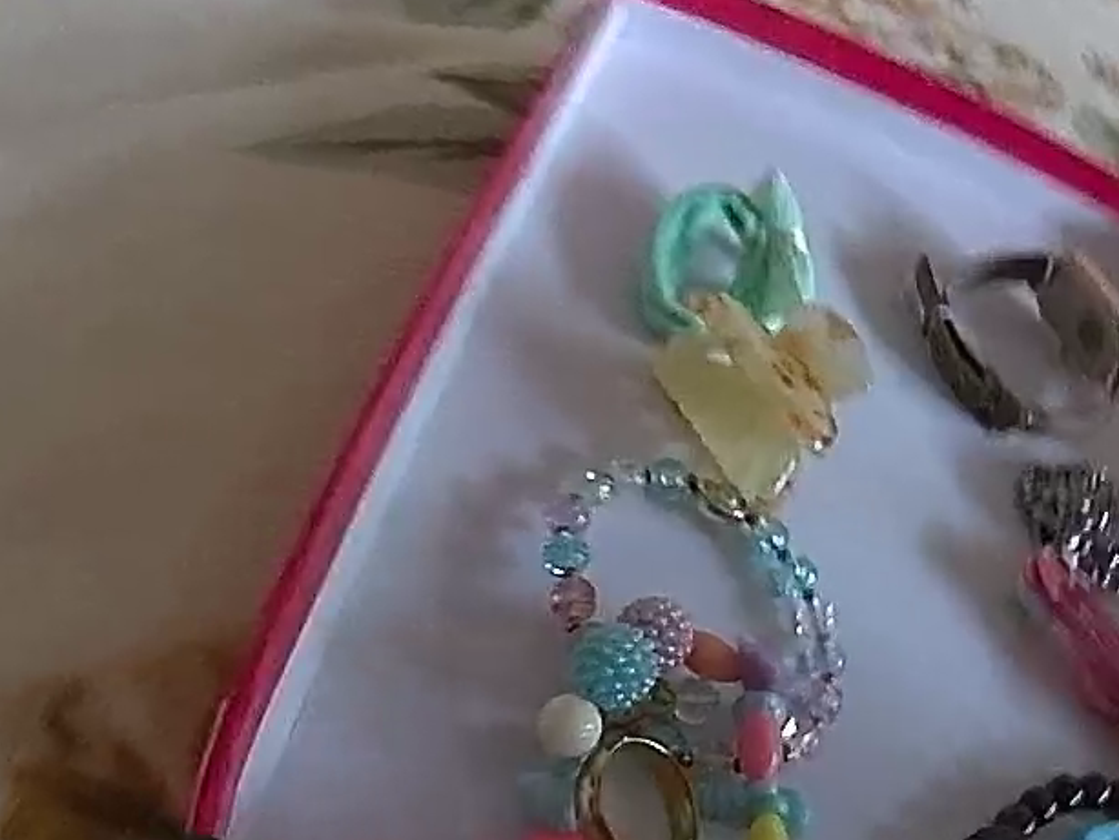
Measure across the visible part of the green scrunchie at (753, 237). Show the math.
Real span ≈ 4.1 cm
Opposite edges: (639, 274), (808, 246)
Apparent span = √((808 − 639)² + (274 − 246)²) = 171 px
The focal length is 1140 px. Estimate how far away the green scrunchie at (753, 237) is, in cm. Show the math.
Depth = focal length × real span ÷ apparent span = 1140 × 4.1 ÷ 171 = 27.3 cm
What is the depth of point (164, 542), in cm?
20.4
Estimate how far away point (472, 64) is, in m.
0.31
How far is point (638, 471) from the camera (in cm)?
22.9
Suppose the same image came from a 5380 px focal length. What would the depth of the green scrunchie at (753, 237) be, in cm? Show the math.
Depth = focal length × real span ÷ apparent span = 5380 × 4.1 ÷ 171 = 129.0 cm
